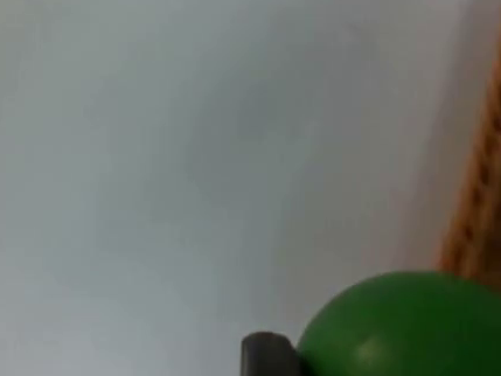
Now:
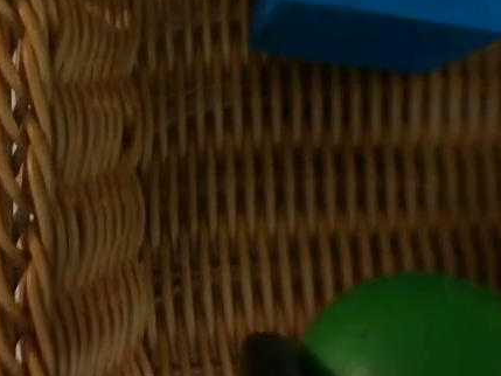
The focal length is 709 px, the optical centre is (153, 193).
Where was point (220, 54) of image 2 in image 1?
out of view
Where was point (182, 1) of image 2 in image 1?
out of view
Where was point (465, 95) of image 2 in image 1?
out of view
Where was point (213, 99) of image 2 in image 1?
out of view
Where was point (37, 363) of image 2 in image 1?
hidden
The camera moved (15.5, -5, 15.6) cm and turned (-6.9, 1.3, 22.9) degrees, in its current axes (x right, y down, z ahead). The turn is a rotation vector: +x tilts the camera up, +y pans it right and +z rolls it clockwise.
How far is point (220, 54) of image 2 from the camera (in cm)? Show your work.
Same point in image 1: out of view, so can't triangulate
Depth ≈ 20.2 cm
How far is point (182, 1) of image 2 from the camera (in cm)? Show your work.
Same point in image 1: out of view, so can't triangulate
Depth ≈ 20.2 cm
